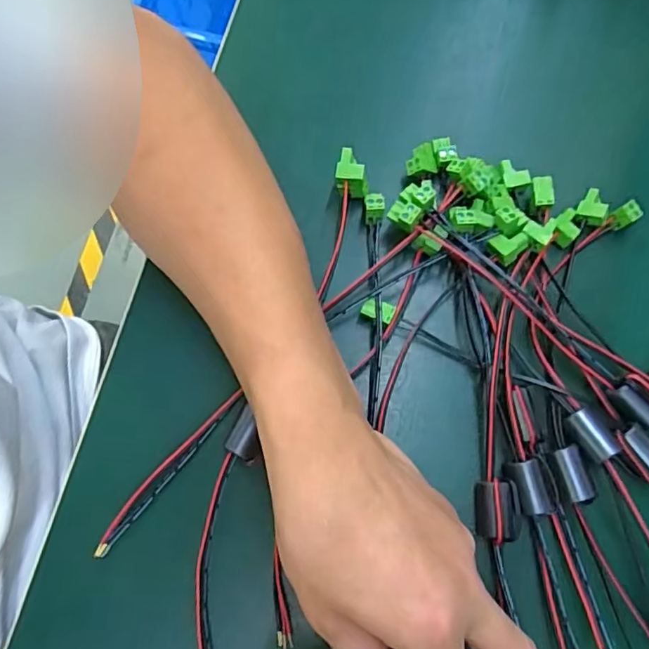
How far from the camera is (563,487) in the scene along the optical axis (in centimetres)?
27.1

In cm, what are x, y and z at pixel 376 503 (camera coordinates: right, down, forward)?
(2.1, 7.3, 21.4)

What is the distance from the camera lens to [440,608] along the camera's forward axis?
20.0cm

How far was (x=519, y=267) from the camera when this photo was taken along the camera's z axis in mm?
306

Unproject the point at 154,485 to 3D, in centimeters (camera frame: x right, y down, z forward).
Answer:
(-8.8, 8.4, 27.5)

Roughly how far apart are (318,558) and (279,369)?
0.077 metres

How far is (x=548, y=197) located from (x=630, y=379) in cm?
11.2

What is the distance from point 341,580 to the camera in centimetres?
20.5

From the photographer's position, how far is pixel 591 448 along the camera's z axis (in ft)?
0.894

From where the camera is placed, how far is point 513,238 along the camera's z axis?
302 mm

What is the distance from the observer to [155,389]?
11.88 inches

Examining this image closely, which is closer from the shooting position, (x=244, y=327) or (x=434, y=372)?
(x=244, y=327)

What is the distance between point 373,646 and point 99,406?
18.9cm

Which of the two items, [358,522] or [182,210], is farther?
[182,210]

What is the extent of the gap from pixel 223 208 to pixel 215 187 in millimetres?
11

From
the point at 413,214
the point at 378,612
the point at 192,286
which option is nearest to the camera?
the point at 378,612

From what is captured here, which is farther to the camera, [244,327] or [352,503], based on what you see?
[244,327]

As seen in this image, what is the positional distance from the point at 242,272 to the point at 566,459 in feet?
0.617

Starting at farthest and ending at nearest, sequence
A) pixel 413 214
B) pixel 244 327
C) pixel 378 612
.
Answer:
1. pixel 413 214
2. pixel 244 327
3. pixel 378 612

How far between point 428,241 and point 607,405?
0.431 feet

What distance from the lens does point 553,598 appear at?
264 mm

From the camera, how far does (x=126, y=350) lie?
0.299 metres

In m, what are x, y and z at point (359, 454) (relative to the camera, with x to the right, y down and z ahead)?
(0.015, 0.055, 0.223)
